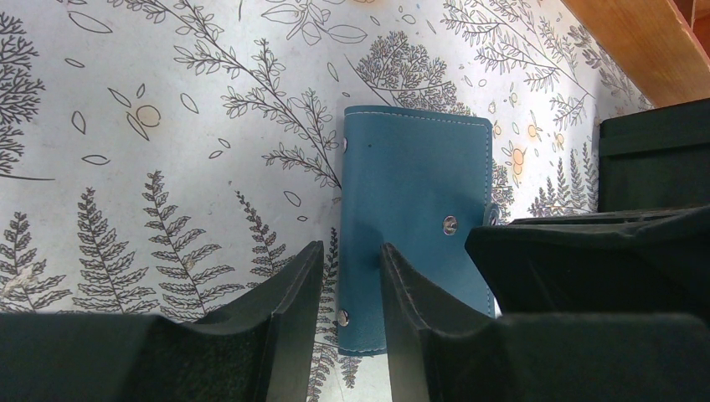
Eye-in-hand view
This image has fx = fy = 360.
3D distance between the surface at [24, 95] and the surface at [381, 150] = 4.6 in
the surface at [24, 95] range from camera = 4.1 in
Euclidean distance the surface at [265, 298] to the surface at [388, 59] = 5.3 in
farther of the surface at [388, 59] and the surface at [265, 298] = The surface at [388, 59]
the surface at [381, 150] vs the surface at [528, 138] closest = The surface at [381, 150]
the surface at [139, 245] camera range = 4.7 in
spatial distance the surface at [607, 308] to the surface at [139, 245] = 5.7 in
